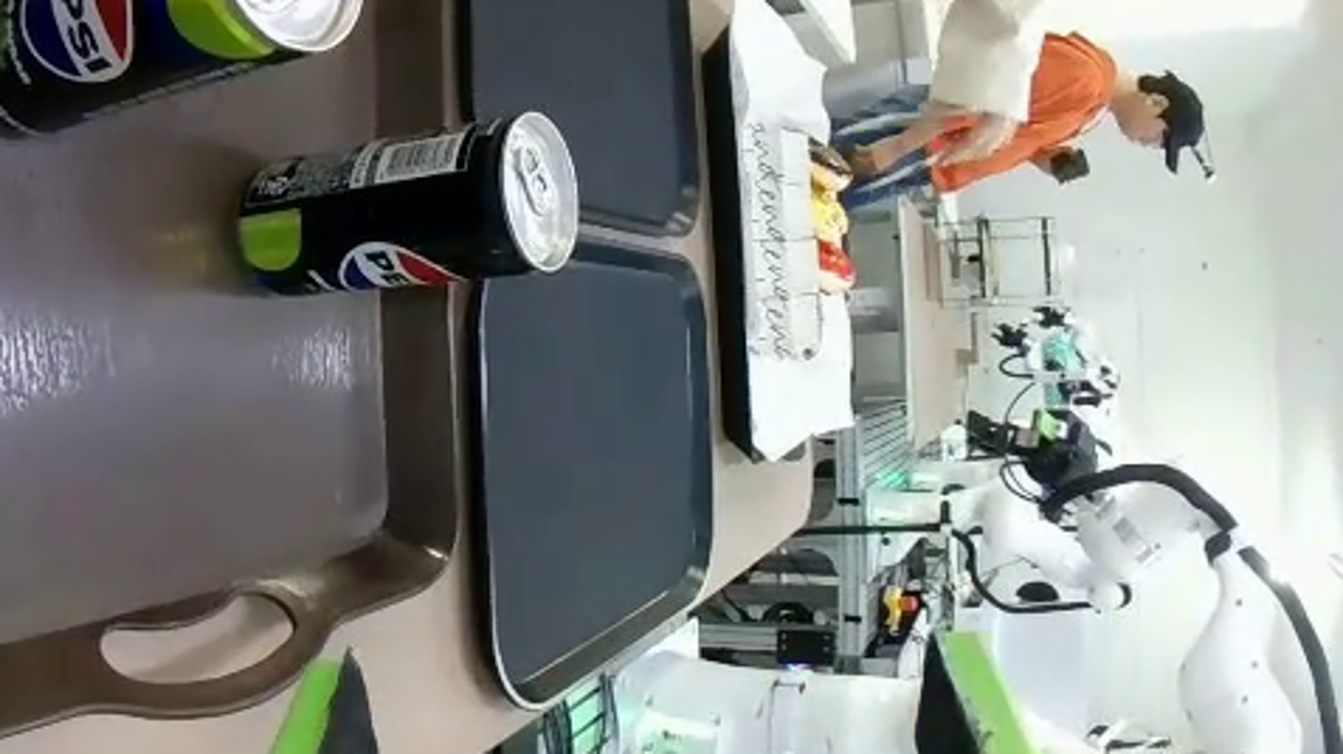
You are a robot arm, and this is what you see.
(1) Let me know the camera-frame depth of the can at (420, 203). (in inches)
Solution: 12.4 inches
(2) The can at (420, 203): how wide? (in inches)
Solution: 1.9 inches
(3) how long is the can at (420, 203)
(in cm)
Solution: 12.3 centimetres
